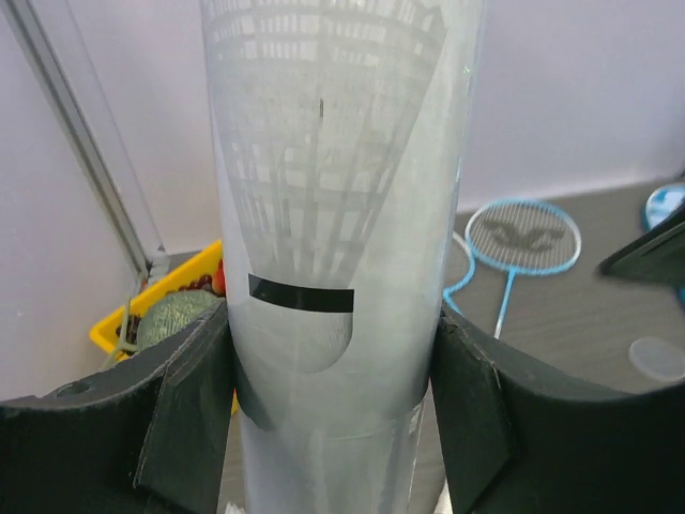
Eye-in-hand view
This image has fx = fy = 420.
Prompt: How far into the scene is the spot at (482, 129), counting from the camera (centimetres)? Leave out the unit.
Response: 79.2

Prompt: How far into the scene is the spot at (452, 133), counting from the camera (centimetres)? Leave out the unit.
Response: 9.3

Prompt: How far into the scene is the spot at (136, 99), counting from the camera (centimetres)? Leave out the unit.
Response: 65.7

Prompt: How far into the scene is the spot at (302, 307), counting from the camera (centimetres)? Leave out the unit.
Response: 9.8

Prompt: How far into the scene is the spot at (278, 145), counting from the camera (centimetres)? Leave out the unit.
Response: 8.5

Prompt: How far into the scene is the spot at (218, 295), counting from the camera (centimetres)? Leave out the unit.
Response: 61.6

